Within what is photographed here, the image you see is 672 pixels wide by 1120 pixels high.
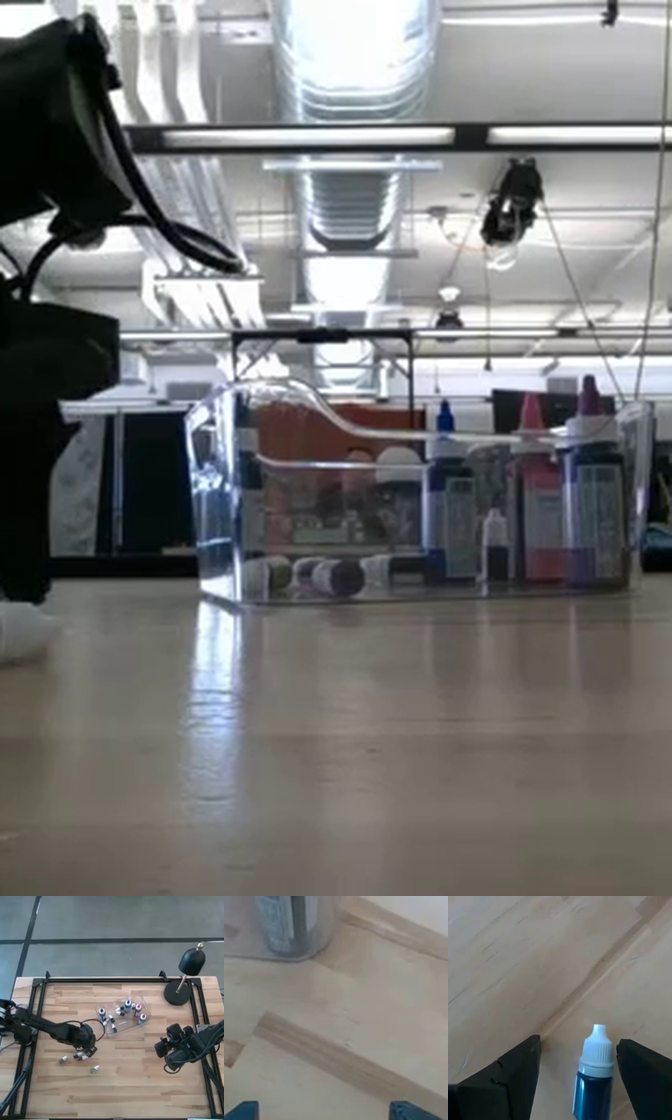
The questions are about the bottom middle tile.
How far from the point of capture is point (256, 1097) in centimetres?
24.3

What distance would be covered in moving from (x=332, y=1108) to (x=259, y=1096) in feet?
0.14

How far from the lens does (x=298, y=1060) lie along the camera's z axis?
254 mm

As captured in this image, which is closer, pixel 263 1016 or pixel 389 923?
pixel 263 1016

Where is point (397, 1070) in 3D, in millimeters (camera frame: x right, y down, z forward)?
(36, 38, 254)

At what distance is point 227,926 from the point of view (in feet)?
0.95

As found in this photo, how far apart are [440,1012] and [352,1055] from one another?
0.204 ft

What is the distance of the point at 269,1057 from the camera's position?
253 millimetres

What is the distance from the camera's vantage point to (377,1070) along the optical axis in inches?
9.98

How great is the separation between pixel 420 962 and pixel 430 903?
4.7 cm

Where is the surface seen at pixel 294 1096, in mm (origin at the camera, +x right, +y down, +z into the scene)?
(-25, 52, 245)

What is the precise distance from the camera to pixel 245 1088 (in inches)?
9.65

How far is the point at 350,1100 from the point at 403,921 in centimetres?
12.8

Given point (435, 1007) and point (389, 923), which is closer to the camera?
point (435, 1007)

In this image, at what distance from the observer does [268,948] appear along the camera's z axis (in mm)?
281

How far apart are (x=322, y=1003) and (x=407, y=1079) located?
70 millimetres

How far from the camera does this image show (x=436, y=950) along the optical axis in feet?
0.95

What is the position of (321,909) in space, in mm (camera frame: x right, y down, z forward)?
(-9, -56, 249)

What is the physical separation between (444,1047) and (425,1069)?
0.73 inches

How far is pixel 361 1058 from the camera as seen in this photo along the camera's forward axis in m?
0.26
